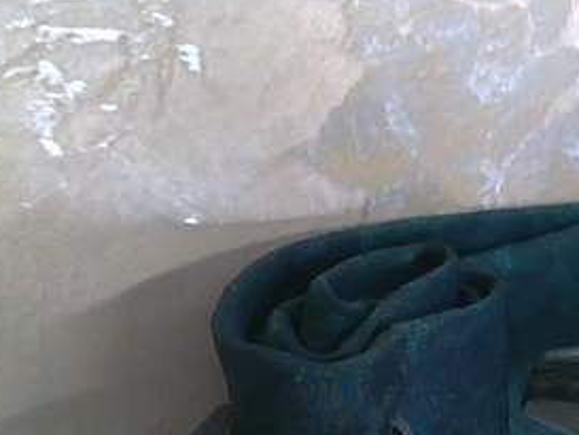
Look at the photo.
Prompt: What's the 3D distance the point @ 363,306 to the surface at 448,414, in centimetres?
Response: About 2.7 cm.

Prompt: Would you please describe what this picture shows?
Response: A dark blue-green piece of fabric is rolled into a loose coil in front of a worn, patchy beige and grey wall or similar surface.

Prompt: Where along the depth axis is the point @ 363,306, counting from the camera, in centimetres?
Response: About 14.0 cm.

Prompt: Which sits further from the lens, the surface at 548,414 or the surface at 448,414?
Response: The surface at 548,414.

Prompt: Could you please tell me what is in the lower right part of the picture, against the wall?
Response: Rolled dark teal fabric

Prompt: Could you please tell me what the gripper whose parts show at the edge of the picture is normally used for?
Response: Grasping and holding objects

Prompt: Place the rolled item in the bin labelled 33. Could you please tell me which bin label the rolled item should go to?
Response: It should go to the bin labelled 33.

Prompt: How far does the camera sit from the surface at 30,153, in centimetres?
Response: About 14.7 cm.

